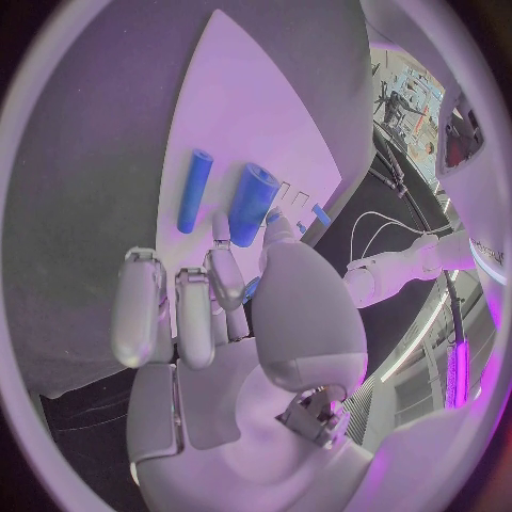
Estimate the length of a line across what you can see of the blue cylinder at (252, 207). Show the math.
Physical size ≈ 3.0 cm
Edge pixels: (233, 198), (265, 214)
Apparent size = √((265 − 233)² + (214 − 198)²) = 36 px
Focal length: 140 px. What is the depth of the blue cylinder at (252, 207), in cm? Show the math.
Depth = focal length × physical size / apparent size = 140 × 3.0 / 36 = 11.7 cm
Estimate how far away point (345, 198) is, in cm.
52.2
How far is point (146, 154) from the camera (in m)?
0.065
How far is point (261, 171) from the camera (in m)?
0.117
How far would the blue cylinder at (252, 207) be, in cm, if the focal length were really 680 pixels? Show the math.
Depth = focal length × physical size / apparent size = 680 × 3.0 / 36 = 56.7 cm
